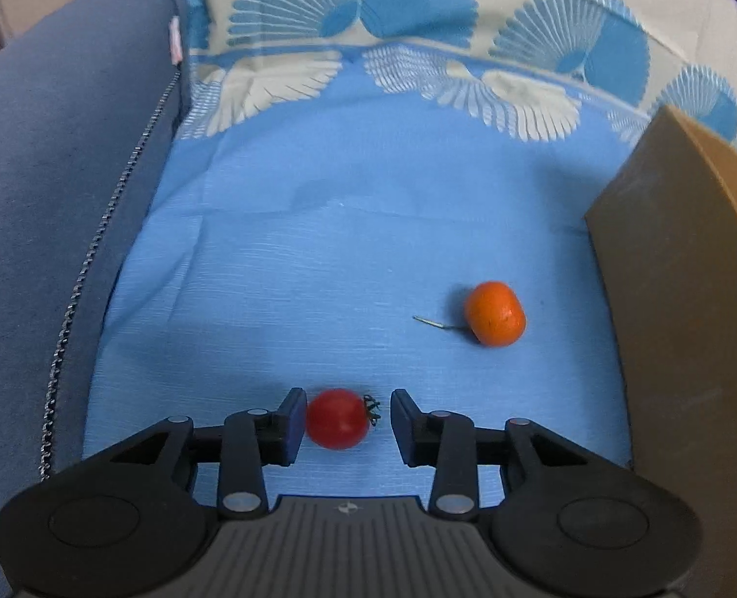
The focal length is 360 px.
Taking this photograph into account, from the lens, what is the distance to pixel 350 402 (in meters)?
0.169

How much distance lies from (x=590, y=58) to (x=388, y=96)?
11.90 inches

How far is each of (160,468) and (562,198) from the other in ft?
1.082

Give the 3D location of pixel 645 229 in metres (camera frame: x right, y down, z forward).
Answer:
(0.195, -0.050, 0.197)

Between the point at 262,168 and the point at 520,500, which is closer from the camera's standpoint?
the point at 520,500

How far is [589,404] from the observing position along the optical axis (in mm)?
202

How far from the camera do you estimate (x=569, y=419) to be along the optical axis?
197mm

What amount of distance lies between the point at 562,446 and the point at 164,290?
0.226 m

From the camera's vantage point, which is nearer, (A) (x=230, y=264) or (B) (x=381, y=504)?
(B) (x=381, y=504)

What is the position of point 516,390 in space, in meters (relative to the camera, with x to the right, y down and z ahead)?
(0.091, 0.055, 0.204)

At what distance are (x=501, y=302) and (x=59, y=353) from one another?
0.258 m

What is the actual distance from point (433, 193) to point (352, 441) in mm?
186

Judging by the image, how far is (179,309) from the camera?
7.89 inches

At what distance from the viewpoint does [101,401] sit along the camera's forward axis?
163 millimetres

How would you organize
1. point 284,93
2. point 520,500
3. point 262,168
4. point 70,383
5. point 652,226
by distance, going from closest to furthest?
point 520,500 → point 70,383 → point 652,226 → point 262,168 → point 284,93

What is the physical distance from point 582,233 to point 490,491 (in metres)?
0.218

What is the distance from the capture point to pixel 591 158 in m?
0.311

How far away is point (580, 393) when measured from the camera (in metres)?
0.206

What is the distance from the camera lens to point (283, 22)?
0.985 ft

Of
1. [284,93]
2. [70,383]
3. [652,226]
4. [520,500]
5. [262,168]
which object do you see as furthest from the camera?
[284,93]

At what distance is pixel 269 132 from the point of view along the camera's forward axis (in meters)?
0.276

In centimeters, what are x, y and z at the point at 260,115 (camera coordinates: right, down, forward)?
(-9.6, -16.7, 28.9)

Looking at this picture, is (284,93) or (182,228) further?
(284,93)
